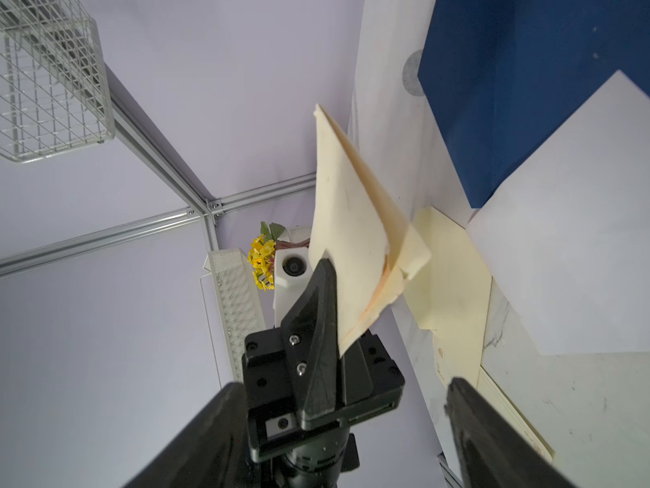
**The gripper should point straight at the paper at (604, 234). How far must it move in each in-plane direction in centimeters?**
right by 15.8 cm / up by 1.5 cm

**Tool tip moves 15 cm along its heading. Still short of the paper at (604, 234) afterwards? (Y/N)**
N

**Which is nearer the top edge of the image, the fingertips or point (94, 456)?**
the fingertips

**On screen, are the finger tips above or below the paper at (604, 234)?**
below

